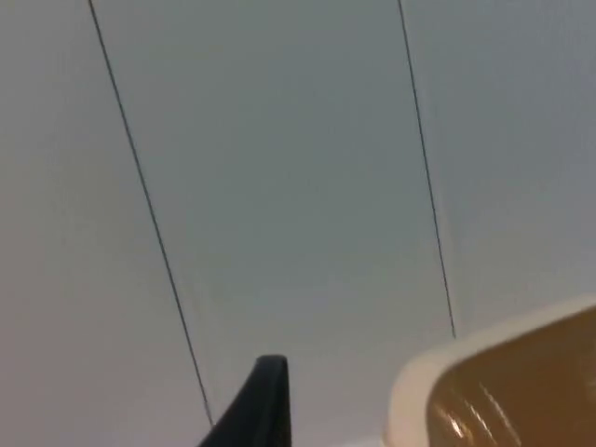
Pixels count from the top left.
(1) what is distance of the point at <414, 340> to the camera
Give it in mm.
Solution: Depth: 890 mm.
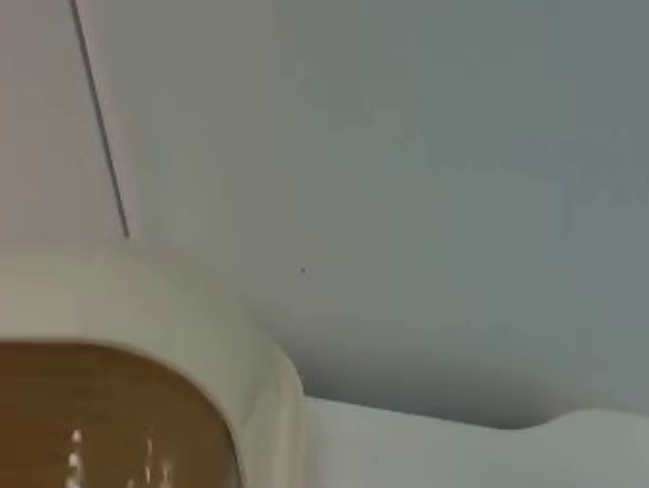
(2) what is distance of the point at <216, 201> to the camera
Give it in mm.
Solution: Depth: 691 mm.
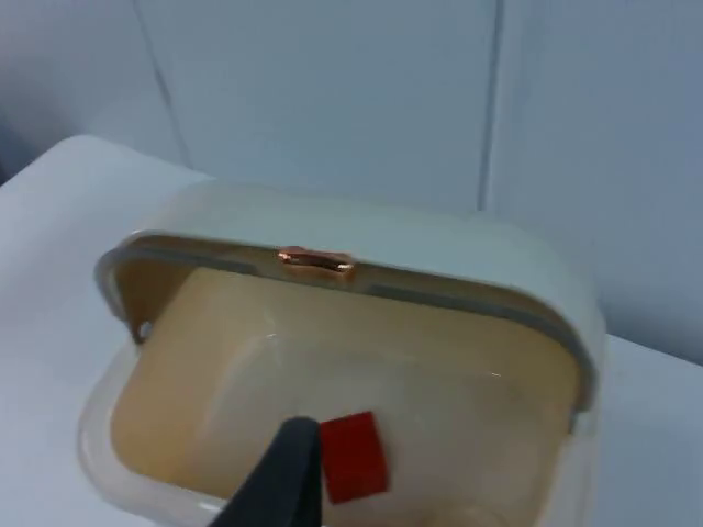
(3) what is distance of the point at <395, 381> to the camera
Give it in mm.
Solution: Depth: 629 mm.
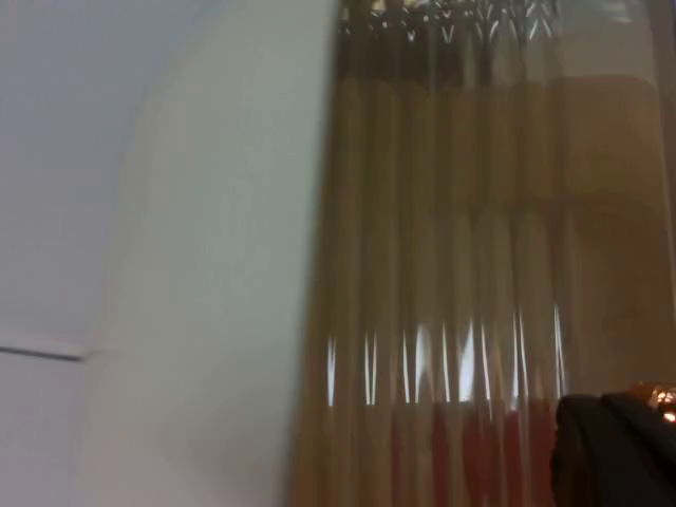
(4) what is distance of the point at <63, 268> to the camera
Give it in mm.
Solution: Depth: 386 mm.
